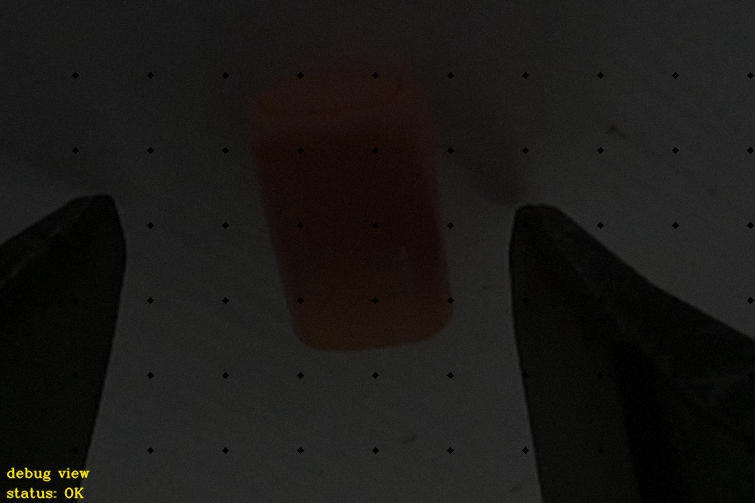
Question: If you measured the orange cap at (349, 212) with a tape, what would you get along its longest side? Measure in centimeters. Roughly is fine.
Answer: 4 cm.

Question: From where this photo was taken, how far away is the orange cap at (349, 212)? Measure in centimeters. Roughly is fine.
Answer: 14 cm.

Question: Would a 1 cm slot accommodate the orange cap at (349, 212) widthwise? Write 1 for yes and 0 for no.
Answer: 0

